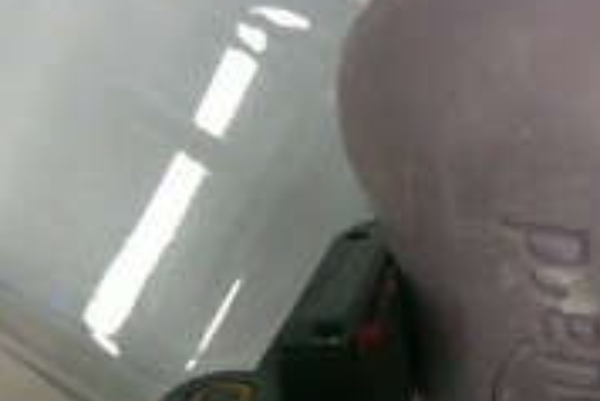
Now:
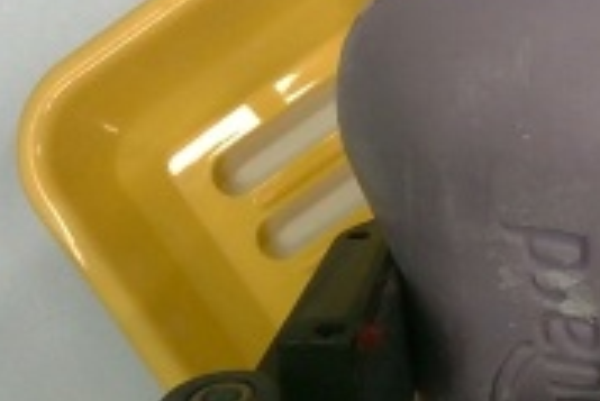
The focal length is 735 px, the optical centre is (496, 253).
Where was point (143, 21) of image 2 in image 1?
out of view
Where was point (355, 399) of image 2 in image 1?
on the gripper
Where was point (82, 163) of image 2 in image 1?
out of view
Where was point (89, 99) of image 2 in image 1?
out of view
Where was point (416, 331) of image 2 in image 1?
on the gripper
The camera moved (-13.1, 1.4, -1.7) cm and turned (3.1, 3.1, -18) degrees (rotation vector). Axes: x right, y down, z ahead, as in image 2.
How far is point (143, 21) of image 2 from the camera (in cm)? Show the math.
In image 1: out of view, so can't triangulate
Depth ≈ 13.2 cm
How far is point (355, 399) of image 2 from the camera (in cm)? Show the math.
In image 1: it moves with the camera, so can't triangulate
Depth ≈ 7.2 cm
